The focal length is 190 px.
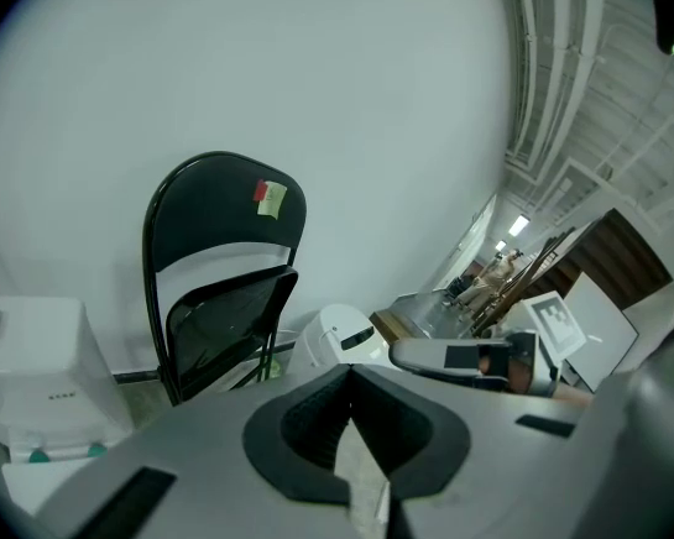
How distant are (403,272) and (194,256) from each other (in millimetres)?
1604

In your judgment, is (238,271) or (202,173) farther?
(238,271)

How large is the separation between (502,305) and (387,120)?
3780 millimetres

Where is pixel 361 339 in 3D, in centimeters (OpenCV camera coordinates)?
(11.6, 33.4, 85.0)

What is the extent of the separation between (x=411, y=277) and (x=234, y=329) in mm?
1838

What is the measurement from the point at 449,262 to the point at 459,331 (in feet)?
3.976

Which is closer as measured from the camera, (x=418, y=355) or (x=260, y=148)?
(x=418, y=355)

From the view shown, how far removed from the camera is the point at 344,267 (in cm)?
99.2

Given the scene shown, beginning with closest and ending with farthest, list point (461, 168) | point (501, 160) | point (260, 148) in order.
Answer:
1. point (260, 148)
2. point (461, 168)
3. point (501, 160)

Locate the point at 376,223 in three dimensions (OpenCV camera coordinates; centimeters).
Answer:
(19.9, -23.7, 91.8)

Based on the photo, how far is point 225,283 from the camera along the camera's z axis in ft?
1.233

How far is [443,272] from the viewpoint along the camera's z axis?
10.138 ft

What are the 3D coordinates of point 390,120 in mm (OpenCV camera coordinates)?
(184, -539, 552)

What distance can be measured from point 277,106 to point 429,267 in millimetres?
2370

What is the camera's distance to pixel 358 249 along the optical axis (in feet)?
3.162

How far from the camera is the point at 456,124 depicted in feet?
2.509

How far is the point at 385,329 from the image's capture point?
1805 mm

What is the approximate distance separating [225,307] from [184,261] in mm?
190

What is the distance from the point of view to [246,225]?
0.402 m

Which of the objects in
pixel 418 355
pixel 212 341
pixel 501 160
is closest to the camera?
pixel 418 355

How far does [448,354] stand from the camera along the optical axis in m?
0.128

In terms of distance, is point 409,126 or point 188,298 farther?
point 409,126

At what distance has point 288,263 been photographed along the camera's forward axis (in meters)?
0.658
